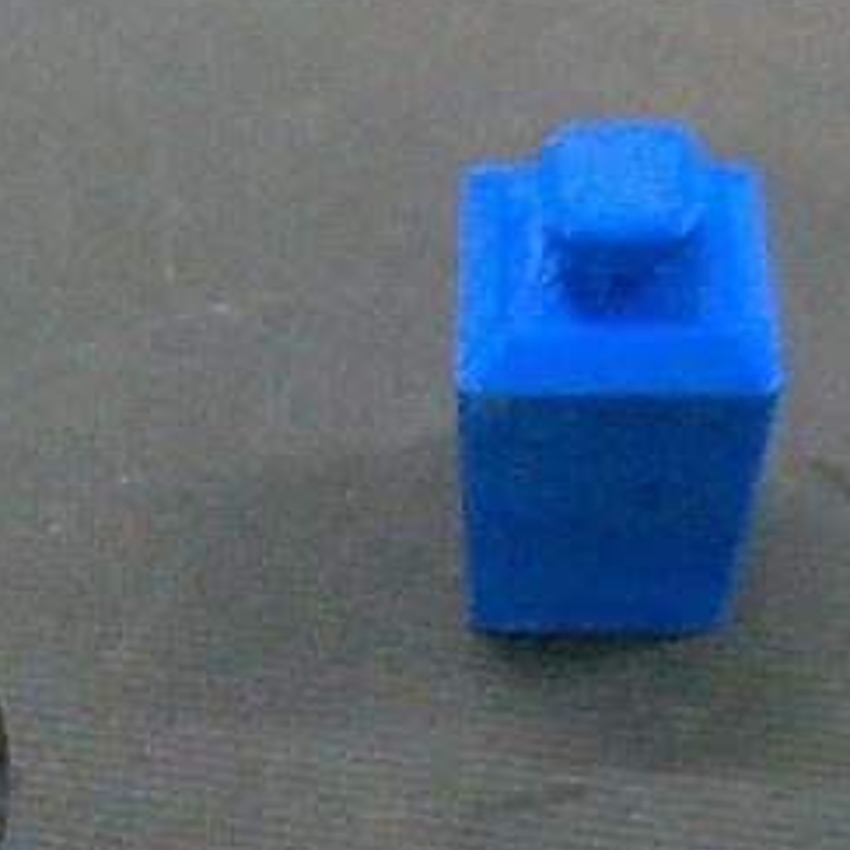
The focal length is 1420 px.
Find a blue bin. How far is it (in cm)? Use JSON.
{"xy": [613, 323], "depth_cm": 19.9}
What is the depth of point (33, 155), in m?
0.338
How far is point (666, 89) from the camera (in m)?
0.345
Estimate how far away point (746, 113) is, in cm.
33.8
